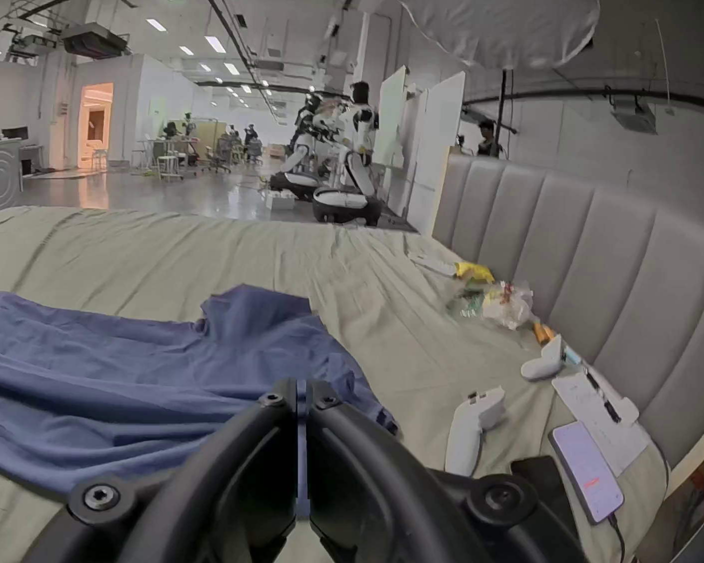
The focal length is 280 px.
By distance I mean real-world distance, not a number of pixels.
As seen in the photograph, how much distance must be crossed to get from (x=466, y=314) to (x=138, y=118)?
7.16 m

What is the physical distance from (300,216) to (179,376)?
2.92 metres

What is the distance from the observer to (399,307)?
54.2 centimetres

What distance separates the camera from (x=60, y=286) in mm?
320

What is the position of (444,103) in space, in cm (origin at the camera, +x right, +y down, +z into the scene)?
(99.9, -173.7, 239.4)

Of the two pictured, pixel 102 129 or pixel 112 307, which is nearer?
pixel 112 307

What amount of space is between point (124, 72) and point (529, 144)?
9.91 m

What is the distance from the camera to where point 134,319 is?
12.55 inches

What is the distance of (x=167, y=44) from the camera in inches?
166.93

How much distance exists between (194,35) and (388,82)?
5.32m

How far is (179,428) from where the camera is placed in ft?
0.69

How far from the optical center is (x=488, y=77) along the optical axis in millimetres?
6111

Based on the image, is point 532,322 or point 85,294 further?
point 532,322

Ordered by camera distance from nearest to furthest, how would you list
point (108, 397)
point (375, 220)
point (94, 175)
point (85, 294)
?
point (108, 397) → point (85, 294) → point (375, 220) → point (94, 175)

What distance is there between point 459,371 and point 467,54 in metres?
1.17

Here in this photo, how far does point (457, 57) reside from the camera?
87.9 centimetres

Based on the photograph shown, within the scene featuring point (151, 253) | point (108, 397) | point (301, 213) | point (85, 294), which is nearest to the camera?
point (108, 397)

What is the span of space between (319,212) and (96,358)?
2.65 meters

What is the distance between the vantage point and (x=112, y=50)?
326.1cm

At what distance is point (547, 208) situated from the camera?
0.57 metres

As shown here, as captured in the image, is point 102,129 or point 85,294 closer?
point 85,294

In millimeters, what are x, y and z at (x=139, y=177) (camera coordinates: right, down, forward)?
(-4020, -1990, 4122)

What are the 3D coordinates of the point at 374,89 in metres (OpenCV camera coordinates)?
(0.608, -3.869, 4.922)
